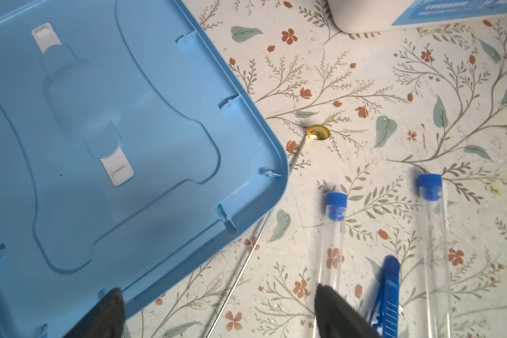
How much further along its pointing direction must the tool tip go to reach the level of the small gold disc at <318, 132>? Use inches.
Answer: Roughly 5.3 inches
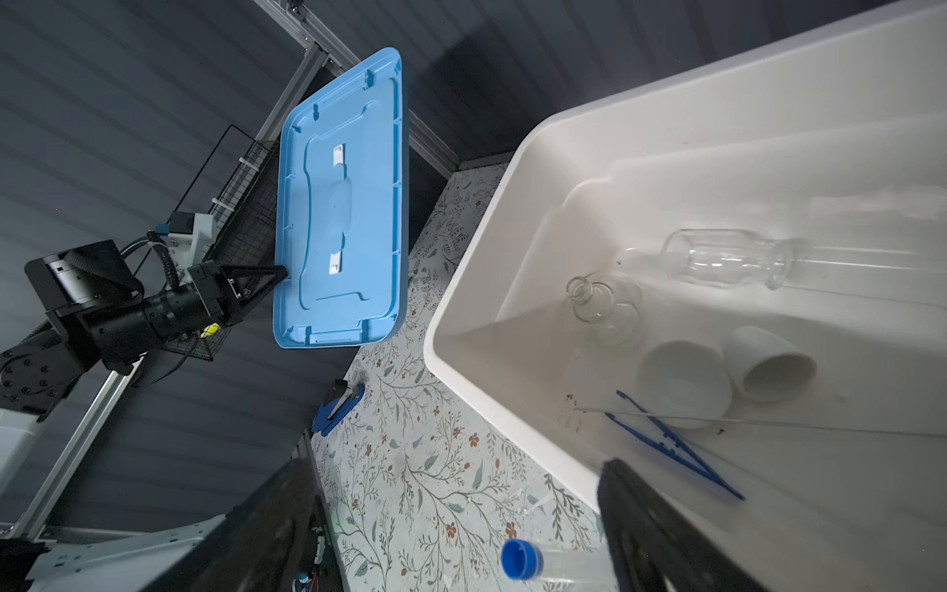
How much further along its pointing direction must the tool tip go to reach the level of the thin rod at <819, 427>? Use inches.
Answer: Roughly 3.5 inches
